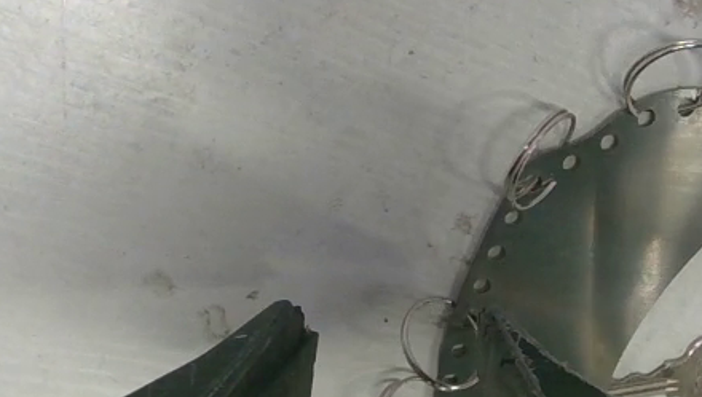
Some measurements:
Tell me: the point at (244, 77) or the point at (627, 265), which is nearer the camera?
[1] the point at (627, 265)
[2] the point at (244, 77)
2

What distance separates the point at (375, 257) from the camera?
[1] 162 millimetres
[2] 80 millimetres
1

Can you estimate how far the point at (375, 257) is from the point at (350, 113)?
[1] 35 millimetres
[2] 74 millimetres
1

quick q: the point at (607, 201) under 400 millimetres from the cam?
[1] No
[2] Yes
2

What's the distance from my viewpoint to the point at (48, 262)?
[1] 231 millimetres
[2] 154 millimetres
2

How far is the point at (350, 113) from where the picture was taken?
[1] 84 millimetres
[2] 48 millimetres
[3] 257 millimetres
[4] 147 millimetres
4

